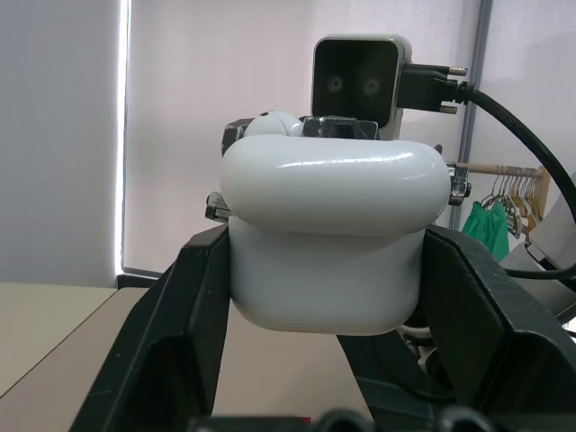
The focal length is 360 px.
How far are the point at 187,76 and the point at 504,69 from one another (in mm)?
859

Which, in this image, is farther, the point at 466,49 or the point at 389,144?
the point at 466,49

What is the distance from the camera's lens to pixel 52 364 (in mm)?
444

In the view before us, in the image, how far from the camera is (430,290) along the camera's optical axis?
0.089 m

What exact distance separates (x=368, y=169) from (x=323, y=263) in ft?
0.088

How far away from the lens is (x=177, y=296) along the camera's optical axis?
0.216 ft

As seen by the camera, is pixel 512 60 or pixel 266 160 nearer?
pixel 266 160

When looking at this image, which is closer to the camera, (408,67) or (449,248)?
(449,248)

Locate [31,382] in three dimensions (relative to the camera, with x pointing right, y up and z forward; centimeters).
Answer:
(-30.1, -19.3, 40.8)

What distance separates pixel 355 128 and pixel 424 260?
42 mm

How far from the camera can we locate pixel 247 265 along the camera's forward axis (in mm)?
90

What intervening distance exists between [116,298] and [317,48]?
2.152 ft

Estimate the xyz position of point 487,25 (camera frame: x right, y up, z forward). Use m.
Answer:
(0.516, 0.500, 0.909)

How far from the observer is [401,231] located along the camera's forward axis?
0.078 m

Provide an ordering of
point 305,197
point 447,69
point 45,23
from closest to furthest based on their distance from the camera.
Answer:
point 305,197 < point 447,69 < point 45,23

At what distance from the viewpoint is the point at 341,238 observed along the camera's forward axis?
0.085m

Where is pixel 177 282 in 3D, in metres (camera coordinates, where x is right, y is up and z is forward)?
(-0.022, -0.013, 0.070)

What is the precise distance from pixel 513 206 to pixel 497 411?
920mm

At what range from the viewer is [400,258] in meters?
0.087

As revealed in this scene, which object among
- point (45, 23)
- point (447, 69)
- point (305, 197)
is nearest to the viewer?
point (305, 197)

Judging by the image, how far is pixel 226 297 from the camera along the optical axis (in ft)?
0.297

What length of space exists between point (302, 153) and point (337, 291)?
1.39 inches

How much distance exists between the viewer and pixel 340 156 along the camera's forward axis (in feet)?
0.244
